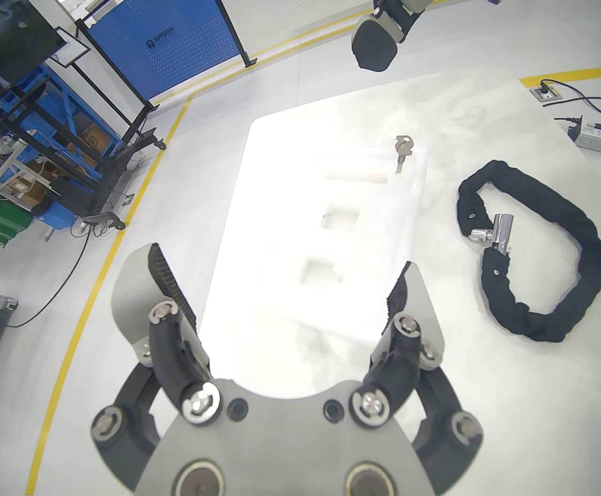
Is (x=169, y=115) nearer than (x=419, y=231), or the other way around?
(x=419, y=231)

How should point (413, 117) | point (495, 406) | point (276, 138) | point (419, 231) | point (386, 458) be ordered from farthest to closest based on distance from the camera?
1. point (276, 138)
2. point (413, 117)
3. point (419, 231)
4. point (495, 406)
5. point (386, 458)

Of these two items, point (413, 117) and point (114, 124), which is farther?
point (114, 124)

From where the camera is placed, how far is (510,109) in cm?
36.8

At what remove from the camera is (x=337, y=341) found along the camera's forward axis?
0.280m

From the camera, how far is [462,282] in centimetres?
26.6

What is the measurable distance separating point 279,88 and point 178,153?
43.81 inches

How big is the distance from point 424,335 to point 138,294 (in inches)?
4.48

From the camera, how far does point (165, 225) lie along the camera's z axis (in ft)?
5.193

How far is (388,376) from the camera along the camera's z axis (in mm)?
70

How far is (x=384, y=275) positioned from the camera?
0.260m

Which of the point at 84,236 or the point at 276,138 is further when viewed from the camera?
the point at 84,236

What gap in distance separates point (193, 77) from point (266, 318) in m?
3.533

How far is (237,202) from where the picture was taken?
461 mm

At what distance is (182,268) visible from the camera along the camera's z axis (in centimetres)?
130.4

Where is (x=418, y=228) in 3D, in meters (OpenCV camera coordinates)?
(0.187, -0.034, 0.318)

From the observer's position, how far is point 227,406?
0.060 m

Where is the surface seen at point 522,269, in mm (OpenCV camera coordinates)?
(280, 21, 251)

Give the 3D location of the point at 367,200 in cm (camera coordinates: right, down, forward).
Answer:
(11.8, -7.6, 32.9)

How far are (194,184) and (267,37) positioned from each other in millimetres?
2061

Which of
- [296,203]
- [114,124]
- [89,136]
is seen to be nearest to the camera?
[296,203]

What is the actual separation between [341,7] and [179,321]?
328.4cm

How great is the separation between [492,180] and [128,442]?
44.5 cm
